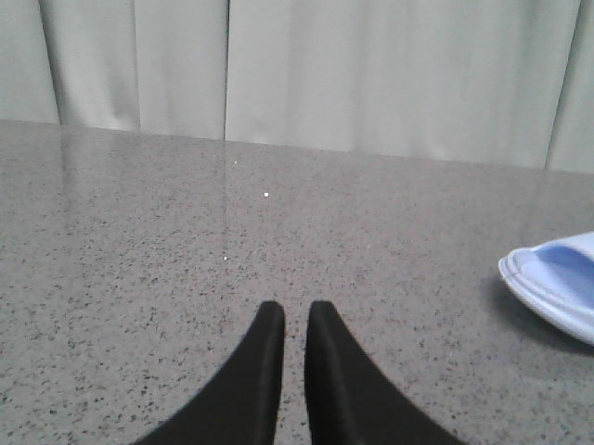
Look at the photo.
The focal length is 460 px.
I'm aiming for the slipper at (549, 275): left or right from here?
right
How far does the hand need to go straight ahead to be even with the slipper at (549, 275)?
roughly 0.171 m
